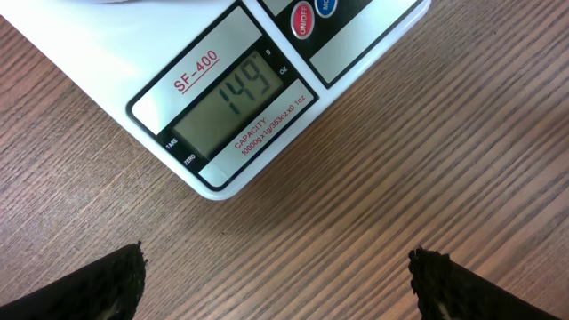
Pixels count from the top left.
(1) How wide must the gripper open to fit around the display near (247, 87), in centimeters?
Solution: ~1.9 cm
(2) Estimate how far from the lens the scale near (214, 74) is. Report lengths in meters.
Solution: ~0.125 m
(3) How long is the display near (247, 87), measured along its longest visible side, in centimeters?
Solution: ~5.0 cm
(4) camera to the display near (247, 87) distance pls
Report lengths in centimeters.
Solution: ~13.0 cm
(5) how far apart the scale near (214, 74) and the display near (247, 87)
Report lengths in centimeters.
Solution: ~1.5 cm
